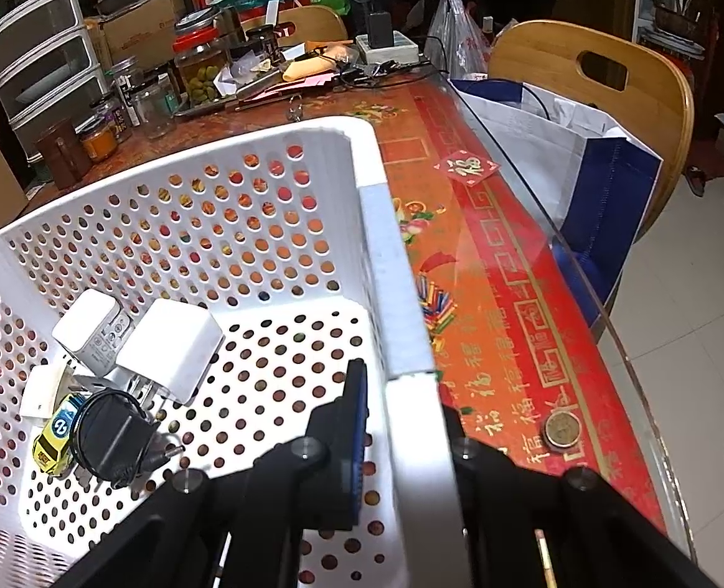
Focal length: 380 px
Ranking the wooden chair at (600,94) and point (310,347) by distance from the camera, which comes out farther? The wooden chair at (600,94).
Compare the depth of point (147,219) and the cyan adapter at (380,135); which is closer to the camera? No cyan adapter in this image.
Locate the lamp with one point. No lamp in this image.
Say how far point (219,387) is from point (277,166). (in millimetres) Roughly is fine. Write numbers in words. One hundred thirty-four millimetres.
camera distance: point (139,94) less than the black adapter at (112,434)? No.
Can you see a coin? Yes.
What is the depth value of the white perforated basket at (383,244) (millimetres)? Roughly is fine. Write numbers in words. One hundred five millimetres.
